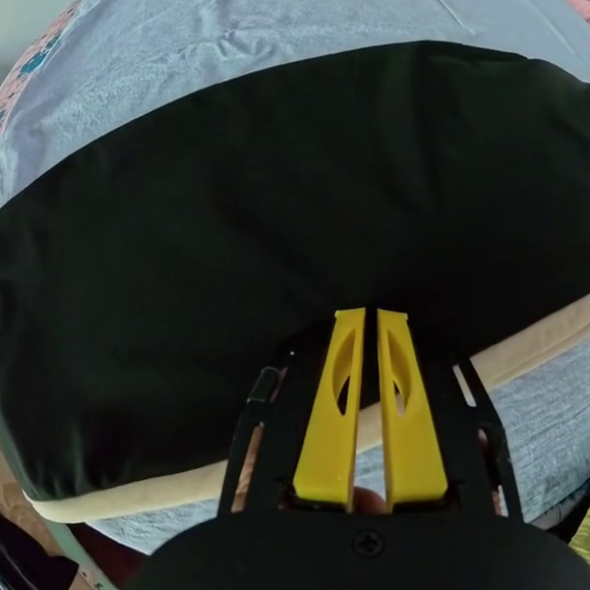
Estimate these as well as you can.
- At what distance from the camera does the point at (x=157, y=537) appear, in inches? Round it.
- 8 inches
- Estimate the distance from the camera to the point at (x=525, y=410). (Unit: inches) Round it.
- 8 inches
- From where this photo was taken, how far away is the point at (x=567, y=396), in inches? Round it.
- 7 inches
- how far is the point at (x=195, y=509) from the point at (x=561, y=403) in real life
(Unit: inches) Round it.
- 15 inches
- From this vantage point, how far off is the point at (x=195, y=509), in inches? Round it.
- 8 inches
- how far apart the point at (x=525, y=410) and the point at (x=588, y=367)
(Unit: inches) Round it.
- 4 inches
